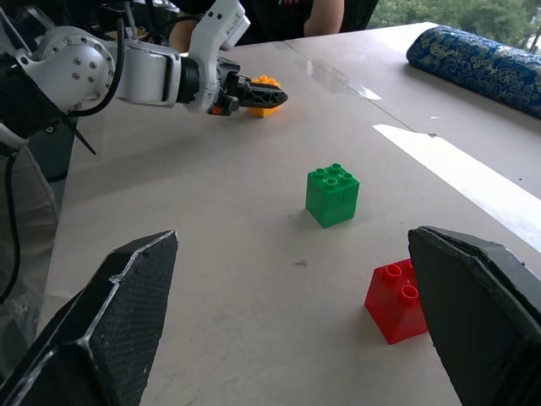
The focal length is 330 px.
1. How far does the spot at pixel <95, 69> lie from the point of view of this shot? (in metres) Just the number.
0.275
2. Determine whether the spot at pixel <291, 18> is positioned farther from the camera than the spot at pixel <493, 75>.
Yep.
3. Answer this for the image: the spot at pixel <97, 96> closer to the camera than the spot at pixel <504, 288>?
Nope.
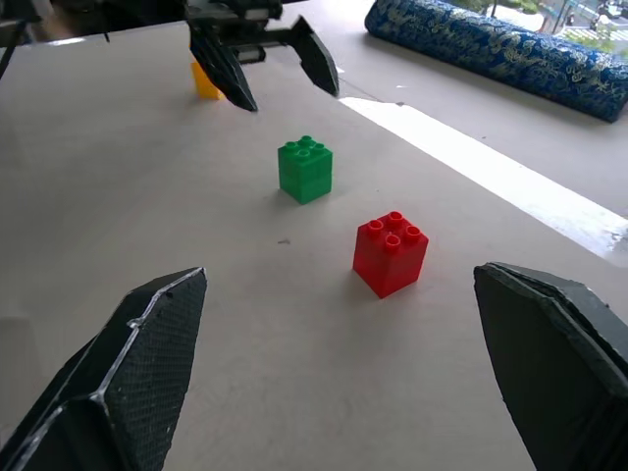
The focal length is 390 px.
4. How far does the spot at pixel <369, 214> lie from the point of view of this shot? (in metres) Just the number.
0.282
5. Determine whether the spot at pixel <489, 268> is positioned farther from the camera than the spot at pixel <363, 397>.
Nope.
6. Answer this for the image: the spot at pixel <551, 60> closer to the camera than the spot at pixel <398, 287>?
Nope.
